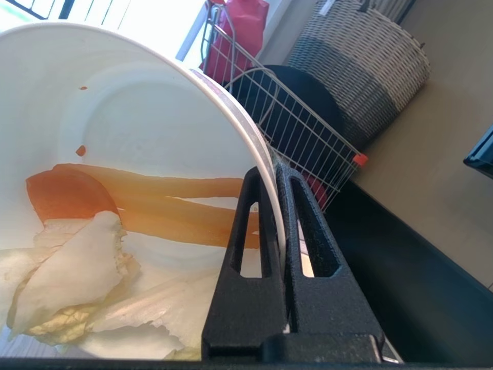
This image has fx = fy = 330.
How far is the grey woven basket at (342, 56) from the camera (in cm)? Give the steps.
True size ≈ 36.9 cm
Edges: (305, 25), (403, 108)
Size in the image = sqrt((403 - 305)^2 + (108 - 25)^2) = 128 px
Distance from the camera = focal length * true size / size in the image = 330 * 36.9 / 128 = 95.1 cm
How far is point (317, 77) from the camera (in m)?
0.935
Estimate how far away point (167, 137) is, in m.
0.144
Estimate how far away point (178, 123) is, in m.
0.139
